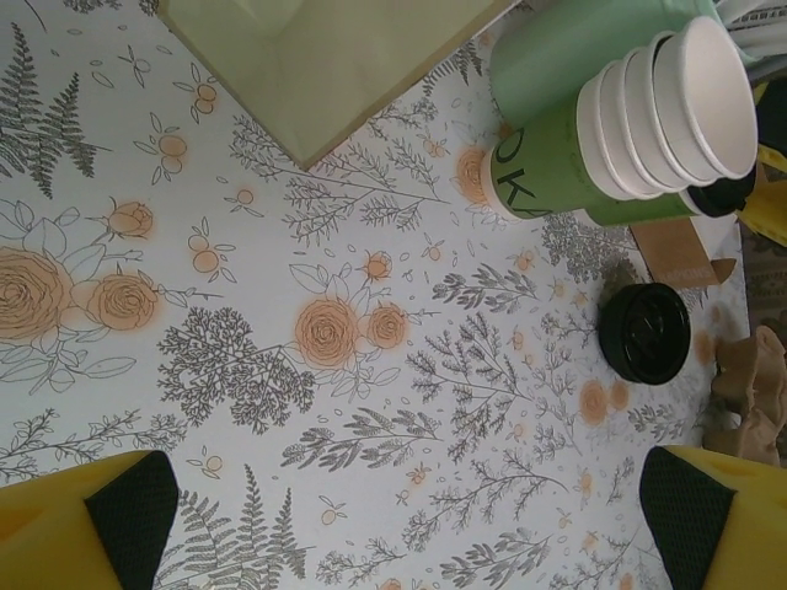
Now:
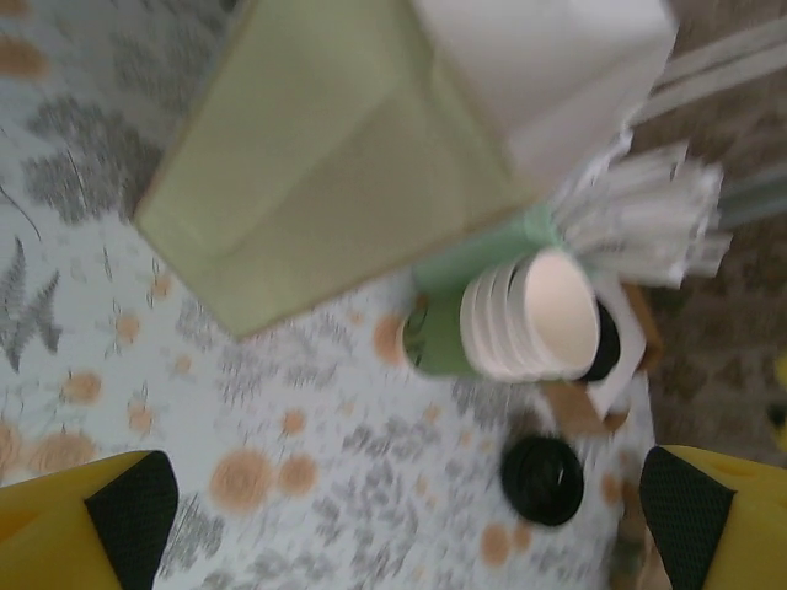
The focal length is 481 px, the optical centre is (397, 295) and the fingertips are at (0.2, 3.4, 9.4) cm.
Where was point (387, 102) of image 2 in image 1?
out of view
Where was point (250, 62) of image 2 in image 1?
out of view
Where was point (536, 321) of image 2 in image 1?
[695, 105]
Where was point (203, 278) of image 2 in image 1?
[257, 80]
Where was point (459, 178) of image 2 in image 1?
out of view
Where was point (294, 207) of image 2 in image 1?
out of view
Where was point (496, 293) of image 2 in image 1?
[633, 80]
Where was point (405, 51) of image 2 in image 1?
out of view
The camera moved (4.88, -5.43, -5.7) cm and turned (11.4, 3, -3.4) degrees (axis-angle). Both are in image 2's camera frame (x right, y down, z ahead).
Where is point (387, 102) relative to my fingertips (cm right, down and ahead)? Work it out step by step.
Same point in image 1: out of view, so can't triangulate
Depth by eye ≈ 15.0 cm
Right of the camera = (x − centre x) × depth / focal length = (387 − 397) × 15.0 / 481 = -0.3 cm
Down from the camera = (y − centre y) × depth / focal length = (102 − 295) × 15.0 / 481 = -6.0 cm
From the fingertips = (right, down, depth) − fingertips = (-0.3, -6.0, 15.0) − (0.2, 3.4, 9.4) = (-0.5, -9.4, 5.6) cm
Would closing now pinch that exact spot? no
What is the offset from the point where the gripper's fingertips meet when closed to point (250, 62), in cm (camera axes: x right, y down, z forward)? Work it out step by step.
Same point in image 1: out of view, so can't triangulate
Depth by eye ≈ 17.2 cm
Right of the camera ≈ -5.3 cm
Down from the camera ≈ -8.5 cm
From the fingertips = (right, down, depth) − fingertips = (-5.3, -8.5, 17.2) − (0.2, 3.4, 9.4) = (-5.5, -11.9, 7.8) cm
Would closing now pinch that exact spot? no
